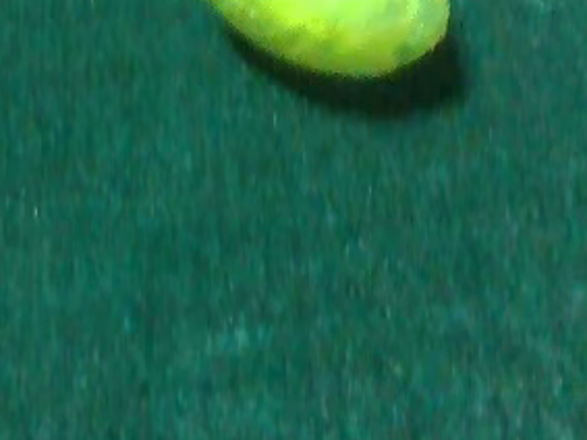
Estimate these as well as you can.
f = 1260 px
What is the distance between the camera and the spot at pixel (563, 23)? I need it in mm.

Maybe 449 millimeters.

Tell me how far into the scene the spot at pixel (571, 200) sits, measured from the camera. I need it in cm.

Close to 41.8 centimeters.

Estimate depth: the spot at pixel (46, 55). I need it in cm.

Depth: 42.0 centimeters.

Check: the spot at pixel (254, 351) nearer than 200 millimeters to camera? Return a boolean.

False

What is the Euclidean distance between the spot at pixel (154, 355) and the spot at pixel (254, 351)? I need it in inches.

Somewhere around 1.2 inches.

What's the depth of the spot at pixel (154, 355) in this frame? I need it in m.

0.379 meters, roughly.

